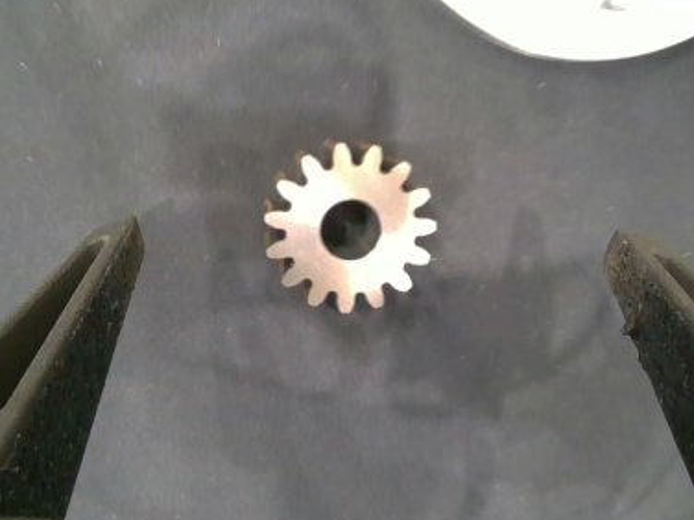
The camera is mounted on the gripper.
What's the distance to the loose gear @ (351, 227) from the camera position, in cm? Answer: 15.9
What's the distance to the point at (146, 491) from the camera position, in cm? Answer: 18.0
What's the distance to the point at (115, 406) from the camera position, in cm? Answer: 17.2
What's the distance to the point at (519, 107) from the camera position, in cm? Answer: 17.0
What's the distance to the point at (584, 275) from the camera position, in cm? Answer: 18.6
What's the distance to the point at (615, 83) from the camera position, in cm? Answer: 17.3
